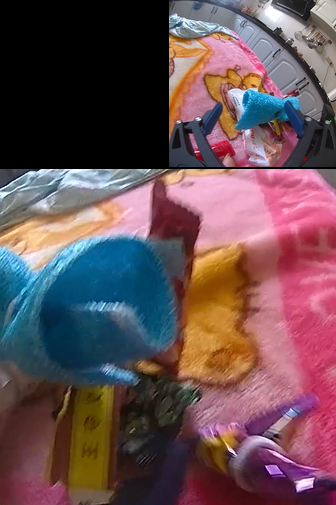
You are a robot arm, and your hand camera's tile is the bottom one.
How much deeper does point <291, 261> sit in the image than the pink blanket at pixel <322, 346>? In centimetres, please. 6.6
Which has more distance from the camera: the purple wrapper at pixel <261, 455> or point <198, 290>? point <198, 290>
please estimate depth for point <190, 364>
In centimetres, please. 19.5
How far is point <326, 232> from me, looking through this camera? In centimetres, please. 25.4
